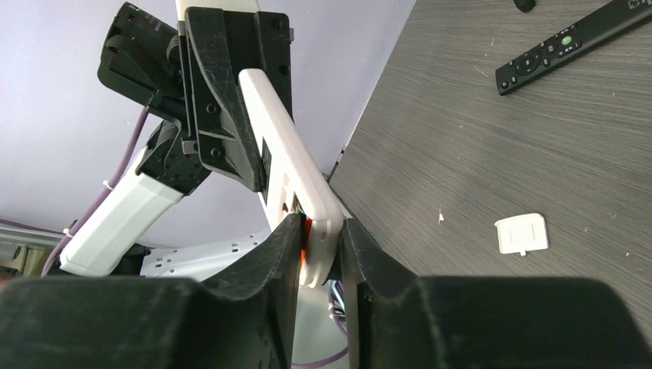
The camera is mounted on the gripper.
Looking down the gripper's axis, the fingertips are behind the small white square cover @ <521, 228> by ten centimetres.
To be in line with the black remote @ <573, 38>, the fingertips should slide twenty-five centimetres right.
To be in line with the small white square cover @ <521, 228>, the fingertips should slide twenty centimetres right.
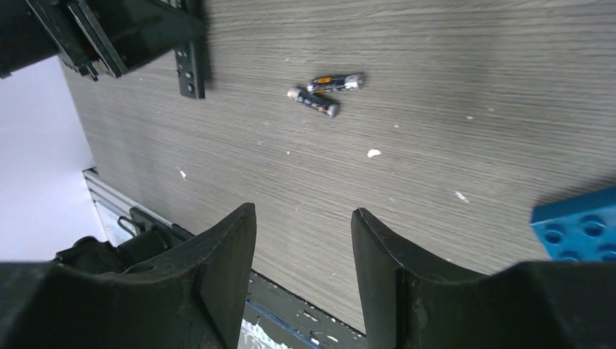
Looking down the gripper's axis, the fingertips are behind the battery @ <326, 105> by ten centimetres.
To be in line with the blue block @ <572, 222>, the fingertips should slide thirteen centimetres right.
